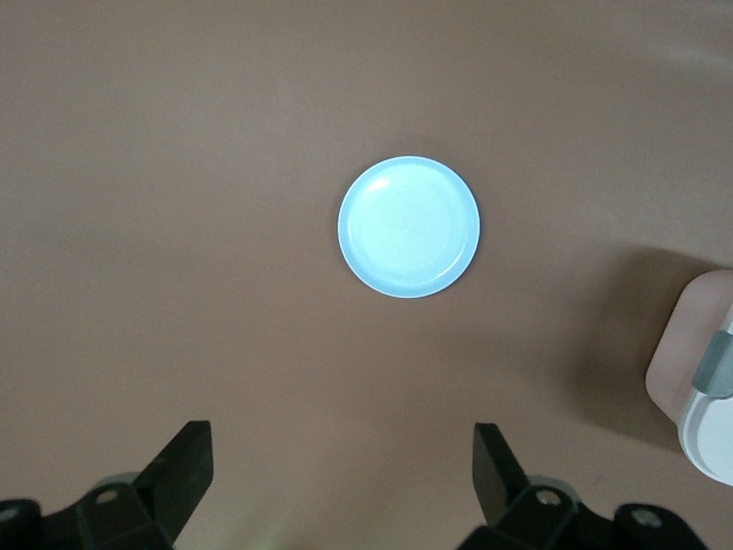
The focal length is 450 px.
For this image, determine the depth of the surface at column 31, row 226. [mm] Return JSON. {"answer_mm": 663}
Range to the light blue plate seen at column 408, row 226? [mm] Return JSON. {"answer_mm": 595}
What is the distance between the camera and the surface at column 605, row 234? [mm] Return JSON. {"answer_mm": 577}
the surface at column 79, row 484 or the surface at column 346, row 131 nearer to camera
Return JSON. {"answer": "surface at column 346, row 131"}
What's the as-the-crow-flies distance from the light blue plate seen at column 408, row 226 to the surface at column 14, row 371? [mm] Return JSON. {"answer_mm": 670}
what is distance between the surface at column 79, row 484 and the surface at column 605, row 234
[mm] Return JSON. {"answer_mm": 897}
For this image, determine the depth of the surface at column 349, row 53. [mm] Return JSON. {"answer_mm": 574}
